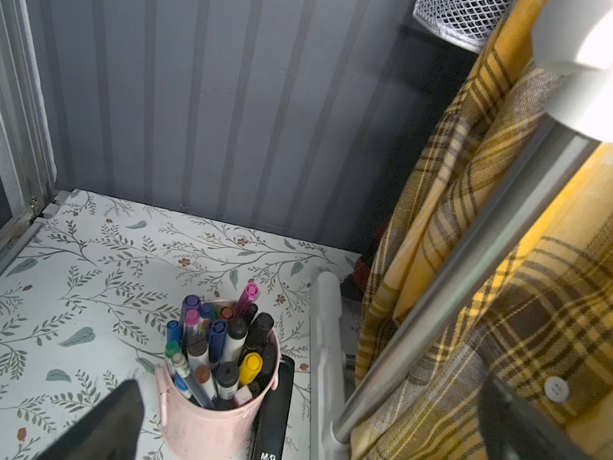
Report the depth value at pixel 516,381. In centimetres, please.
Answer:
21.2 centimetres or so.
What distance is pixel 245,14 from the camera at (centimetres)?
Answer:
Roughly 36.2 centimetres.
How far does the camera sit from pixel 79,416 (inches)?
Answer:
Its depth is about 12.9 inches.
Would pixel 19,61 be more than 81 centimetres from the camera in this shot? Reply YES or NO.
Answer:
NO.
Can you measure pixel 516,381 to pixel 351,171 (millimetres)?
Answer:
It comes to 335 millimetres.
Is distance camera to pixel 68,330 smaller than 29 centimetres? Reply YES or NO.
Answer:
NO.
